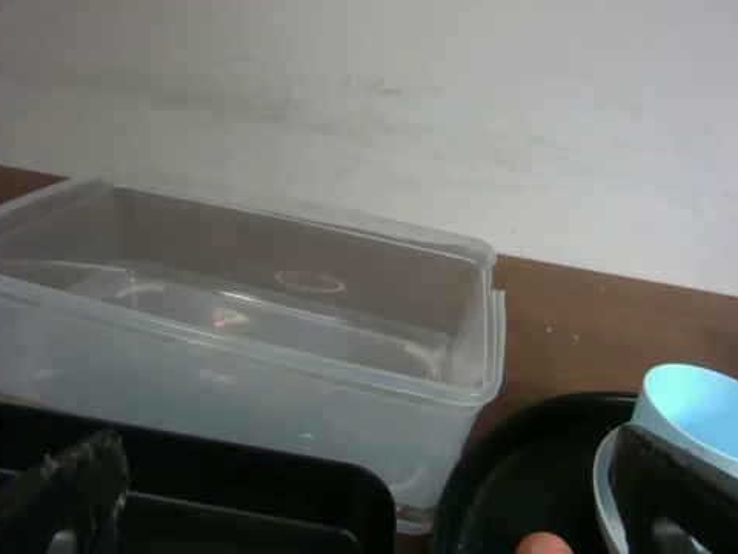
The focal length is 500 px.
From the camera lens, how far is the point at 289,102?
0.581 meters

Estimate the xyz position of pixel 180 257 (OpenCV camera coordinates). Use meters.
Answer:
(-0.172, -0.017, 0.456)

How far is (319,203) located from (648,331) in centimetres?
39.6

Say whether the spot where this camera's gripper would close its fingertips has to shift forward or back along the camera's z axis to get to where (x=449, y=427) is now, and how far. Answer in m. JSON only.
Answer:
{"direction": "forward", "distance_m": 0.144}

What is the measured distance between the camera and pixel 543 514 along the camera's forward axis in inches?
11.66

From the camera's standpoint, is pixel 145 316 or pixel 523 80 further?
pixel 523 80

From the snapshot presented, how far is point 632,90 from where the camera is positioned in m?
0.526

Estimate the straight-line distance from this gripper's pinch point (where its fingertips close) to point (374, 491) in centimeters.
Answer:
17.7

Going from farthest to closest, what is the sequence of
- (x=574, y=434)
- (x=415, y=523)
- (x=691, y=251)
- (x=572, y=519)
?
(x=691, y=251), (x=574, y=434), (x=572, y=519), (x=415, y=523)

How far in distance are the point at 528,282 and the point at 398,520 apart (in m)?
0.367

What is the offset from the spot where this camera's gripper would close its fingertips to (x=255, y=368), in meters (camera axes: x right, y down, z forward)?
(-0.055, 0.011, 0.148)

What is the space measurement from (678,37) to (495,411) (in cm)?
42.7

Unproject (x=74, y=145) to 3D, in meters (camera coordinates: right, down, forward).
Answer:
(-0.383, -0.171, 0.647)

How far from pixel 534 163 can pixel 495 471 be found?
1.236 ft

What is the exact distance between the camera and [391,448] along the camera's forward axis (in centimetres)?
25.7

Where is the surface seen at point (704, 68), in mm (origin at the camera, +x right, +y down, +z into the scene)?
(348, -216, 509)

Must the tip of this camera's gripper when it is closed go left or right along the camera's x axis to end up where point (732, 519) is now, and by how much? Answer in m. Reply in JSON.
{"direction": "right", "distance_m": 0.048}

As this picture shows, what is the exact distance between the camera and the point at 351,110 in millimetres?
573

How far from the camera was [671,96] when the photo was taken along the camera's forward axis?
52.4 centimetres

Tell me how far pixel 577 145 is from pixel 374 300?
309mm

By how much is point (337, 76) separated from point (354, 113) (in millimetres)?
44

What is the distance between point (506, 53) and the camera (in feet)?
1.724

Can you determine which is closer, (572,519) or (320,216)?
(572,519)

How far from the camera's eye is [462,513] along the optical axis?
28.1 centimetres

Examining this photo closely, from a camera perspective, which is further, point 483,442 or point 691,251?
point 691,251

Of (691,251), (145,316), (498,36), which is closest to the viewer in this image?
(145,316)

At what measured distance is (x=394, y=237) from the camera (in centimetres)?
39.6
